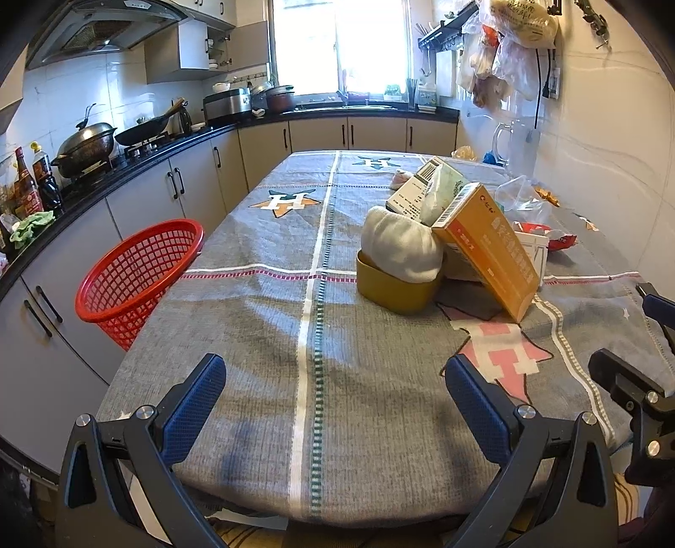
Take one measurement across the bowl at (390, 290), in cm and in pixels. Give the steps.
True size ≈ 6.2 cm
Opposite edges: (356, 276), (433, 297)
Apparent size = √((433 − 356)² + (297 − 276)²) = 80 px
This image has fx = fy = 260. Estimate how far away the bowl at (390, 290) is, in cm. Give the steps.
Distance from the camera = focal length × true size ÷ apparent size = 260 × 6.2 ÷ 80 = 20.1 cm
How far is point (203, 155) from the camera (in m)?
1.105
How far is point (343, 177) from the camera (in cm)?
45.0
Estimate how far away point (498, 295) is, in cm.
16.4
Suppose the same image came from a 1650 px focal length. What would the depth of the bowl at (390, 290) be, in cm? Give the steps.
Distance from the camera = focal length × true size ÷ apparent size = 1650 × 6.2 ÷ 80 = 127.9 cm
